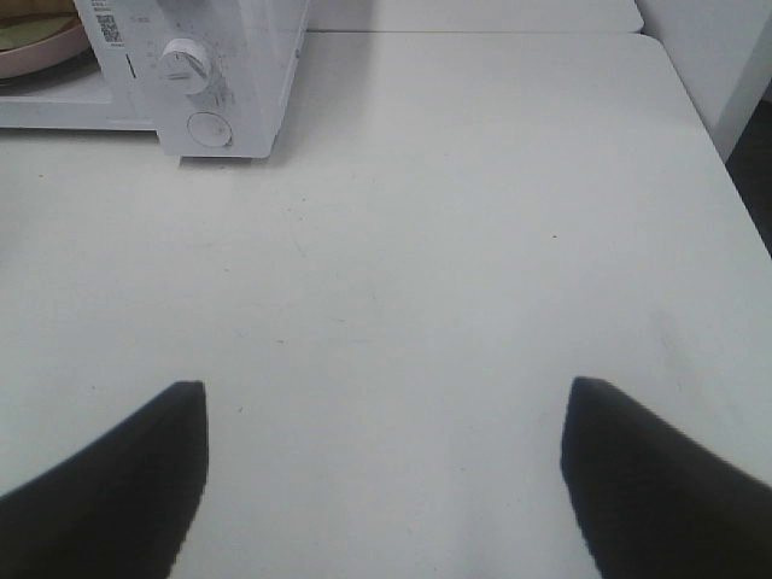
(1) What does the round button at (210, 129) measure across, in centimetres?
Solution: Somewhere near 3.5 cm.
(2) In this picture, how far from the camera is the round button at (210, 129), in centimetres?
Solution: Estimated at 50.1 cm.
